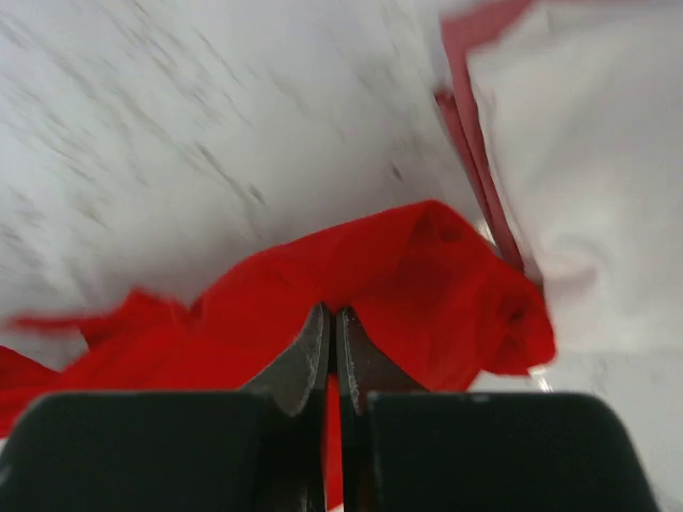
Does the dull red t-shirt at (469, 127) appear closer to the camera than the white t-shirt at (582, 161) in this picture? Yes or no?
No.
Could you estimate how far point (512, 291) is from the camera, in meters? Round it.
Around 0.30 meters.
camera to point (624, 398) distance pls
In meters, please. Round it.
0.34 meters.
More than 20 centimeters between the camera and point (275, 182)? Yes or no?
Yes.
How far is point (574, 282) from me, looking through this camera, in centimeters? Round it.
25 centimeters, roughly.
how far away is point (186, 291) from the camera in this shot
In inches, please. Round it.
Depth: 17 inches.
